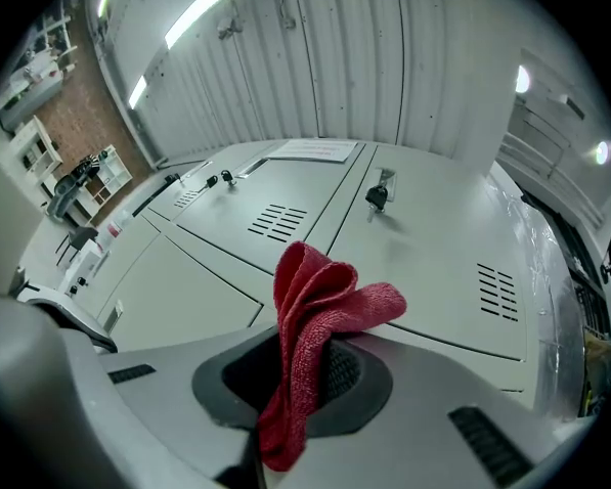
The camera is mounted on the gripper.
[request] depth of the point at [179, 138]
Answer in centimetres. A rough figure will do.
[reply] 227
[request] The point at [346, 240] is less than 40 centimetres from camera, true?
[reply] Yes
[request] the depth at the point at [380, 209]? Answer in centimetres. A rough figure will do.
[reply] 15
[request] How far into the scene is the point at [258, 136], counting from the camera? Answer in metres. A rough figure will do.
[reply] 1.69
